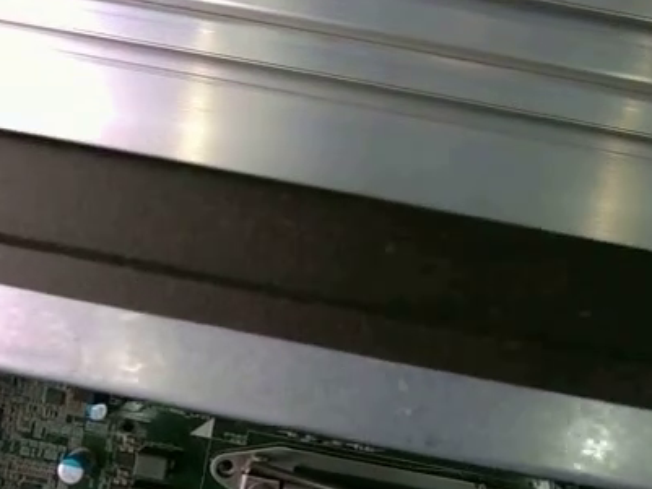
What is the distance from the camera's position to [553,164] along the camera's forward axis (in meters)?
0.225

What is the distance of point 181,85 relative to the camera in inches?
9.03

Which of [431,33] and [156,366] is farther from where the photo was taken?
[431,33]

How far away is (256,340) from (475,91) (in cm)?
19.3

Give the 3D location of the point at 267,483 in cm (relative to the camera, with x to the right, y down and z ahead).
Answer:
(-1.7, 7.2, 19.2)

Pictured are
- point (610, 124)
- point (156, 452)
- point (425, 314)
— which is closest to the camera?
point (425, 314)

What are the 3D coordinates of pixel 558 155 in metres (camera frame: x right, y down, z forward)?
(0.081, -0.031, 0.225)

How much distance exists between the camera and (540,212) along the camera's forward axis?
0.226 meters

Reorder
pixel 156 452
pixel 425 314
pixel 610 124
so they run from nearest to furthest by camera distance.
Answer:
pixel 425 314, pixel 156 452, pixel 610 124

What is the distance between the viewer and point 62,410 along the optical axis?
0.652 feet

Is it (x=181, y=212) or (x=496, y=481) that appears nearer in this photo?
(x=181, y=212)

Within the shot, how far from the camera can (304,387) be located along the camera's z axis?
0.049 m

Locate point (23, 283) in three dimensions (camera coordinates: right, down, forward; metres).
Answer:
(-0.023, 0.003, 0.050)

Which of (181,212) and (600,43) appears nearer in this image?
(181,212)

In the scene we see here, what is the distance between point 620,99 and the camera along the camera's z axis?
0.731ft

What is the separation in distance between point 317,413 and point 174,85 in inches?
7.88

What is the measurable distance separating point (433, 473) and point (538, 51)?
0.479ft

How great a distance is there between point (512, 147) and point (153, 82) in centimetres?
12.9

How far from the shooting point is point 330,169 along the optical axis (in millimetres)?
229

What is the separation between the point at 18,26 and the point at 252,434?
165 mm

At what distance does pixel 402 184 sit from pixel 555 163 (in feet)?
0.176

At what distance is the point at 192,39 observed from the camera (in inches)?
8.97

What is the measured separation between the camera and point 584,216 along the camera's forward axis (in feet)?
0.734
